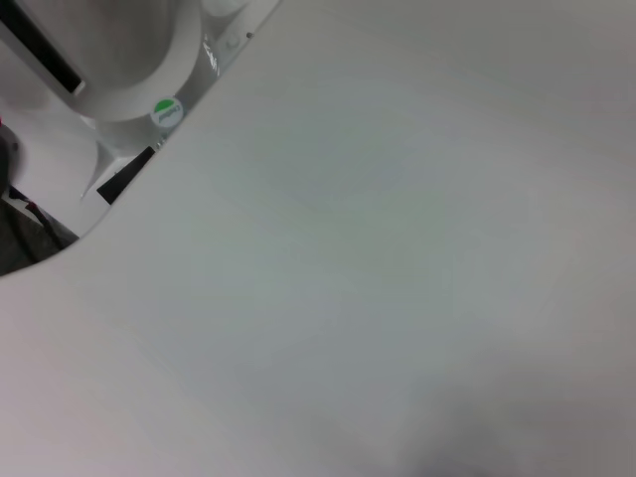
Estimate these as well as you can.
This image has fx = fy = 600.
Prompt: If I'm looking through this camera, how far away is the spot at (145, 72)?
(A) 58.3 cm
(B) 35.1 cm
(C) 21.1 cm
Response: (A) 58.3 cm

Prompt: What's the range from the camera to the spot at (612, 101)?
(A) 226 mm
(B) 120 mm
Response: (A) 226 mm

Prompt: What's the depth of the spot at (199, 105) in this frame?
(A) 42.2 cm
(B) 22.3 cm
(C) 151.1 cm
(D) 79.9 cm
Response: (B) 22.3 cm

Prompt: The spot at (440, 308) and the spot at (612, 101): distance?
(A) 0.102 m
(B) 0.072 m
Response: (A) 0.102 m

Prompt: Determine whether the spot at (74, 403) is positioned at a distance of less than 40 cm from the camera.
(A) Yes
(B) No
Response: (A) Yes

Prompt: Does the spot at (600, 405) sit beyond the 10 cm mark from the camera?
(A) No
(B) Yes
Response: (B) Yes

